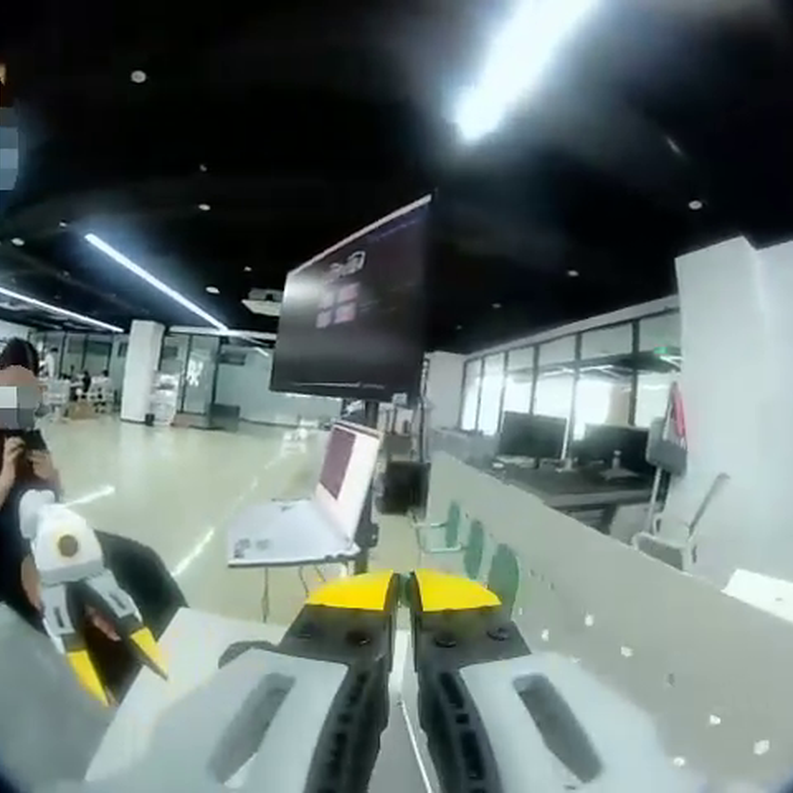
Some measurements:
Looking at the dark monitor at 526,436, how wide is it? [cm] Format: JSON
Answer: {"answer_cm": 34}
